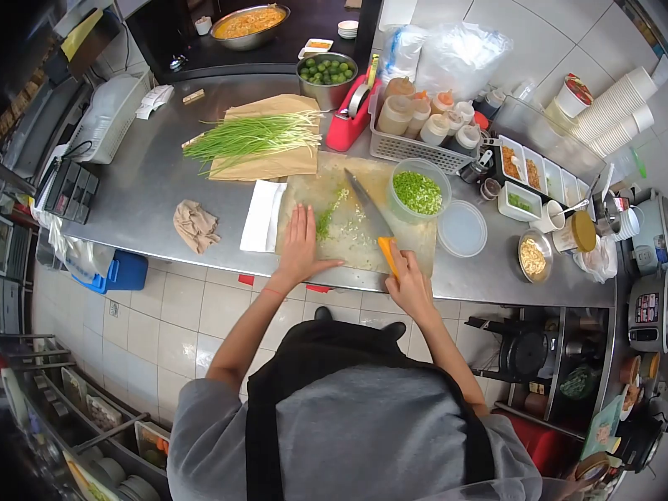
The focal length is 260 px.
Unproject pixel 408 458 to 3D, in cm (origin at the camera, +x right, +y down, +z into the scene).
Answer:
(5.4, 16.5, 14.7)

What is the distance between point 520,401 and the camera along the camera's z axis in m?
1.118

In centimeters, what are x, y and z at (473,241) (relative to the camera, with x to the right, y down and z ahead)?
(33.7, -2.4, 55.9)

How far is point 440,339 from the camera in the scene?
406mm

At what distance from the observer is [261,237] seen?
1.722 ft

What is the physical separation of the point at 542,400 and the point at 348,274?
152.6 cm

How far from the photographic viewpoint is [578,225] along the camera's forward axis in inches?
18.69

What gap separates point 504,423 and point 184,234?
712mm

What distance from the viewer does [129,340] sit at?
1.334 meters

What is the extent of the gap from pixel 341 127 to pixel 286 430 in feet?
1.810

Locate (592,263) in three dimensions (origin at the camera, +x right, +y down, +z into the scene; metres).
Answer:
(0.863, 0.039, 0.527)

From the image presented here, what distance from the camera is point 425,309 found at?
42.3 centimetres

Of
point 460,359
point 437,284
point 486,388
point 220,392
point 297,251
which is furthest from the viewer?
point 486,388

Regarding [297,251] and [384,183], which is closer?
[297,251]

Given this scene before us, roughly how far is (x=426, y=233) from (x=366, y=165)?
0.685ft

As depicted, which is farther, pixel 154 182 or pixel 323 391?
pixel 154 182

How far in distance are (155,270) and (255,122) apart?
4.368 feet

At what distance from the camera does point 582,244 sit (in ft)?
1.552

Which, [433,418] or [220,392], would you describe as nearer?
[433,418]

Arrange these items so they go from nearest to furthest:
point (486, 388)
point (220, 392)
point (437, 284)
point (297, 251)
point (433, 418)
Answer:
1. point (433, 418)
2. point (220, 392)
3. point (297, 251)
4. point (437, 284)
5. point (486, 388)

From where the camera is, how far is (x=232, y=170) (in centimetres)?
57.1

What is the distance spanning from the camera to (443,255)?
54.9 cm

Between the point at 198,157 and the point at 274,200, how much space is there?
0.930 ft
